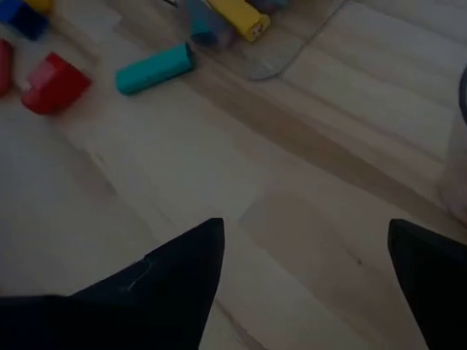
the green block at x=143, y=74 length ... 3.1 inches.
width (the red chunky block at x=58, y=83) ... 2.3 inches.
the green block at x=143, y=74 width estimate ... 1.0 inches.
